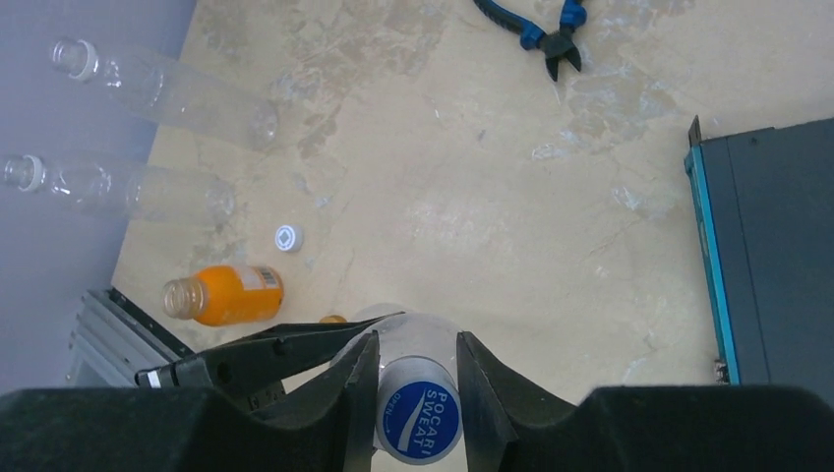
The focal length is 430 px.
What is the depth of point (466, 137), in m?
0.408
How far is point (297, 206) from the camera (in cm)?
49.1
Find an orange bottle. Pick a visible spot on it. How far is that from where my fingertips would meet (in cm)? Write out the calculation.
Where the fingertips would meet: at (417, 346), depth ≈ 14.6 cm
Orange bottle: at (225, 295), depth ≈ 42.5 cm
Forward = object depth - fingertip depth = 42.5 - 14.6 = 27.9 cm
Right of the fingertips ≈ -19.6 cm
Down from the fingertips ≈ 1.8 cm
Distance = √(forward² + right² + down²) = √(27.9² + (-19.6)² + 1.8²) = 34.1 cm
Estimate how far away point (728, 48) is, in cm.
32.1
